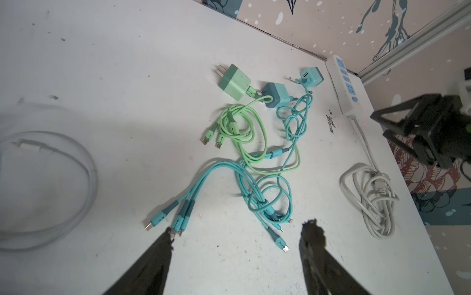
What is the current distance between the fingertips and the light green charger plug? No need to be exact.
23 cm
